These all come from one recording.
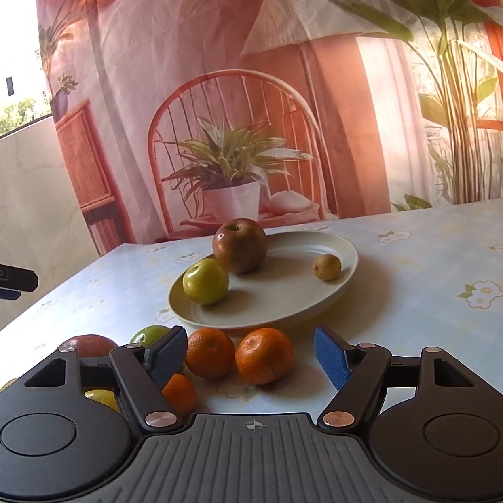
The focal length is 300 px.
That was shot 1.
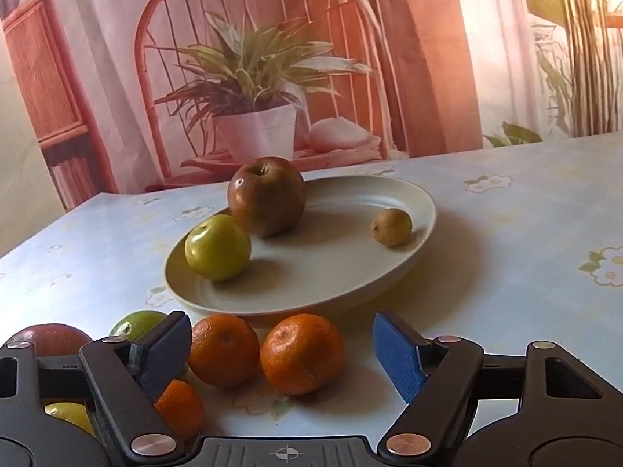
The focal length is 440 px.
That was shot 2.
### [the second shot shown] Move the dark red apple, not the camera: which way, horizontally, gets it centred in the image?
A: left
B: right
B

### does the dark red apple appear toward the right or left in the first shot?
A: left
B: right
A

